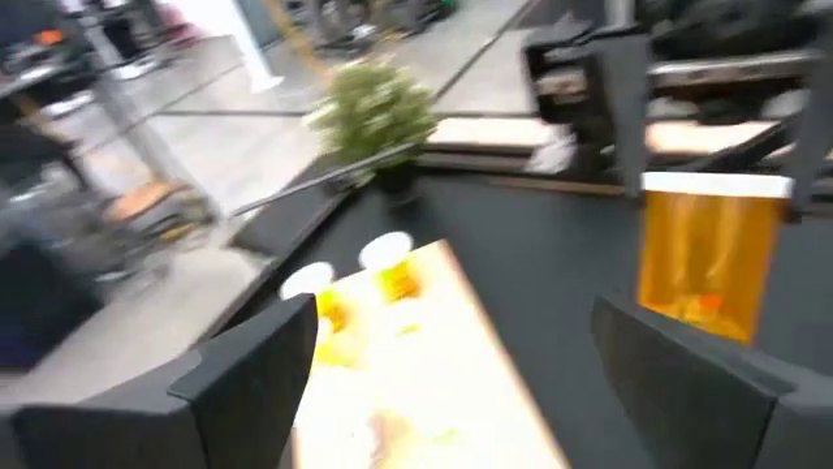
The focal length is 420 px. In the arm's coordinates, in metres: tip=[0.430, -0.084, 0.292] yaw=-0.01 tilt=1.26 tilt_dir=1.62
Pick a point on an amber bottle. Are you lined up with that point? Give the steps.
Amber bottle: pixel (710, 254)
Going straight down, the gripper lands: below the picture
Offset right in the picture ≈ 0.089 m
Offset up in the picture ≈ 0.039 m
Picture right, in the arm's axes = (cos(yaw), sin(yaw)) = (cos(-0.01), sin(-0.01)) = (1.000, -0.010)
Picture up, in the arm's axes = (-sin(yaw), cos(yaw)) = (0.010, 1.000)
Move = offset right * picture right + offset up * picture up = 0.089 * (1.000, -0.010) + 0.039 * (0.010, 1.000) = (0.089, 0.038) m
Target = tip + move = (0.430, -0.084) + (0.089, 0.038) = (0.519, -0.046) m
Distance to move = sqrt(0.089^2 + 0.038^2) = 0.097 m
Lined up (within 0.02 m)? 0.097 >= 0.02, so no
